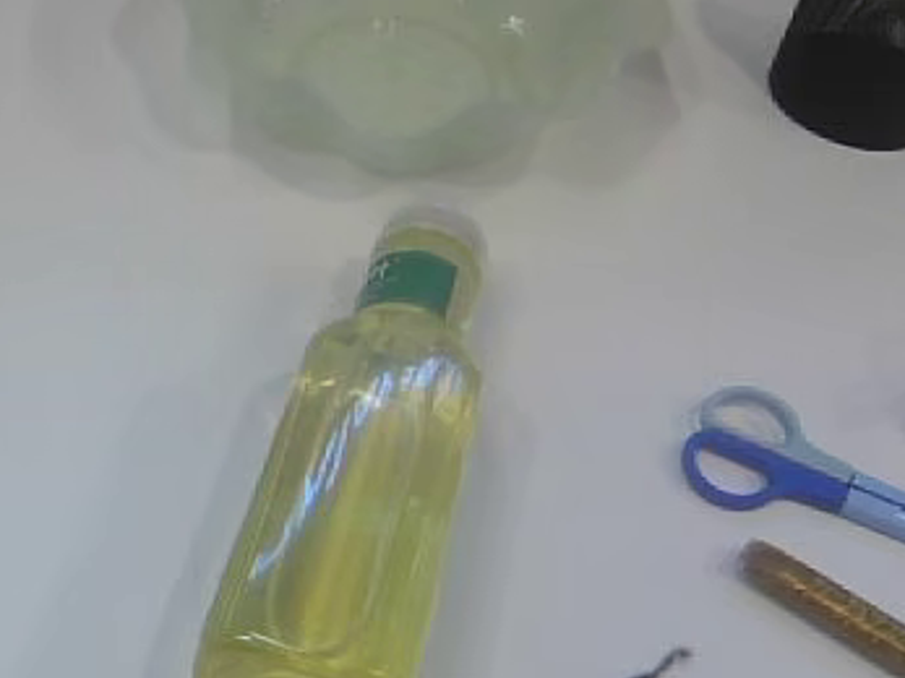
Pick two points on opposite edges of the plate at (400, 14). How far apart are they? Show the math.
True size ≈ 20.8 cm
Edges: (183, 23), (666, 23)
Size in pixels = 666 - 183 = 483 px
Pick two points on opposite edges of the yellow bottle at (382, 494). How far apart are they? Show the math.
True size ≈ 5.9 cm
Edges: (262, 467), (455, 511)
Size in pixels = √((455 - 262)² + (511 - 467)²) = 198 px
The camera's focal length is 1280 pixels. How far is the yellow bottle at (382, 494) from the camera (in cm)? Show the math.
Depth = focal length × true size / size in pixels = 1280 × 5.9 / 198 = 38.1 cm
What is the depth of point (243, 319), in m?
0.492
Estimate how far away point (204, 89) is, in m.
0.579
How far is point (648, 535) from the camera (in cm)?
43.7
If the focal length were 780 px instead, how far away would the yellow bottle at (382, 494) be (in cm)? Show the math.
Depth = focal length × true size / size in pixels = 780 × 5.9 / 198 = 23.2 cm
